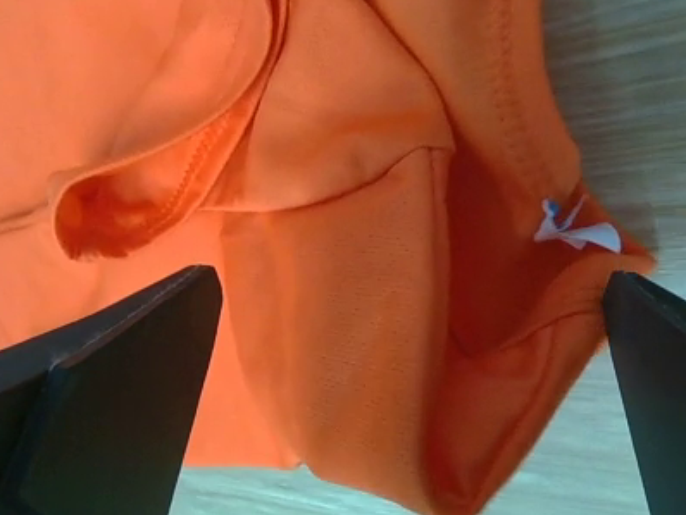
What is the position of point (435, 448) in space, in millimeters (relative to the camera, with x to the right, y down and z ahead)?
(21, 42, 152)

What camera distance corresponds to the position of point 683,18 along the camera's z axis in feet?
0.46

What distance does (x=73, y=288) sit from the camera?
0.31m

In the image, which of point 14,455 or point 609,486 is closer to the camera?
point 14,455

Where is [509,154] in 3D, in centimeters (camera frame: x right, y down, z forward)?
(3.8, -2.4, 15.0)

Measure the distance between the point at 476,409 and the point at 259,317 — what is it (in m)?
0.08

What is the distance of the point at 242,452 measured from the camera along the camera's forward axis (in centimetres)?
28.3

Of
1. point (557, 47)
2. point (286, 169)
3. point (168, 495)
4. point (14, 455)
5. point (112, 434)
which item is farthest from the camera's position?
point (286, 169)

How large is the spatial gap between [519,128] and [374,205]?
0.129 ft

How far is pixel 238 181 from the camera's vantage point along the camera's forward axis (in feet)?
0.69

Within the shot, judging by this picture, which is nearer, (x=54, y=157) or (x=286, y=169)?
(x=286, y=169)

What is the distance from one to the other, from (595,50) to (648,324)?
71mm

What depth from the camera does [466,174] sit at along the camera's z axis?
0.16 m

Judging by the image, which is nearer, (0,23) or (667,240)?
(667,240)

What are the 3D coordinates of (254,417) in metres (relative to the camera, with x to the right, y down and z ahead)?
(-0.033, 0.061, 0.268)

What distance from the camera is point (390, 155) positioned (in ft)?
0.53

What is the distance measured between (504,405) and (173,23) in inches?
6.31

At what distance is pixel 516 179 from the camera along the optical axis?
151 mm

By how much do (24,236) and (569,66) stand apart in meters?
0.26

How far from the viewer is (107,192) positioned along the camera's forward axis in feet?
0.73

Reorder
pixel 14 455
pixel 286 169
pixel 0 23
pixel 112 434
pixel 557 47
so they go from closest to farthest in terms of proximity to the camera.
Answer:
pixel 14 455 → pixel 112 434 → pixel 557 47 → pixel 286 169 → pixel 0 23

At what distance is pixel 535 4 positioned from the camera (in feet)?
0.47

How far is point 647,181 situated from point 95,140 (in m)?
0.20
